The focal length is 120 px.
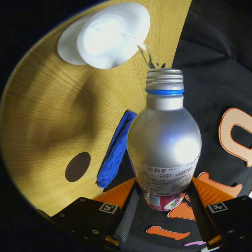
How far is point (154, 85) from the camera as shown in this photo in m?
0.071

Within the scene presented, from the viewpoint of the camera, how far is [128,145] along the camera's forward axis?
0.285 feet

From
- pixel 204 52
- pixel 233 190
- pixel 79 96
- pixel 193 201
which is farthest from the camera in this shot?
pixel 204 52

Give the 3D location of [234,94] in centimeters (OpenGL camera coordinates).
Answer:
(54.5, 20.6, -35.9)

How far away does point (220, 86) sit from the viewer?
15.51 inches

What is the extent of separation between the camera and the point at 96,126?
0.810 ft

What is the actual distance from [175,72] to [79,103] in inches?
5.89

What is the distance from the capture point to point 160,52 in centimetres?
32.2

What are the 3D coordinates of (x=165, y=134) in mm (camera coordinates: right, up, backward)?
(24, -6, -66)

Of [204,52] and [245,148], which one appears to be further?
[204,52]

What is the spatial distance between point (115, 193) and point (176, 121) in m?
0.100

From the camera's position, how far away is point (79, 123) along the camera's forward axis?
7.53 inches

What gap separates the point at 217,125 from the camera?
15.25 inches

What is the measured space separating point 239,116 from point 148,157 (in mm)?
603

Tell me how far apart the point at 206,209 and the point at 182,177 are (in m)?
0.038

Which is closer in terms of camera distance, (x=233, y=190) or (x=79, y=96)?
(x=79, y=96)

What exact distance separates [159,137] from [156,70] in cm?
5.3

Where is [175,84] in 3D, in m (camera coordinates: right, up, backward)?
(0.031, 0.033, -0.066)

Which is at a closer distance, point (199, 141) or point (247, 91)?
point (199, 141)

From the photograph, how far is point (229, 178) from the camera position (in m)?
0.309

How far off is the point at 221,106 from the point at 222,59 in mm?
333

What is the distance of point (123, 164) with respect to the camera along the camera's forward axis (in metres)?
0.531

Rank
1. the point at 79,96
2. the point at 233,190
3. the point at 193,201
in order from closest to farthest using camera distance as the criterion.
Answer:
the point at 193,201, the point at 79,96, the point at 233,190
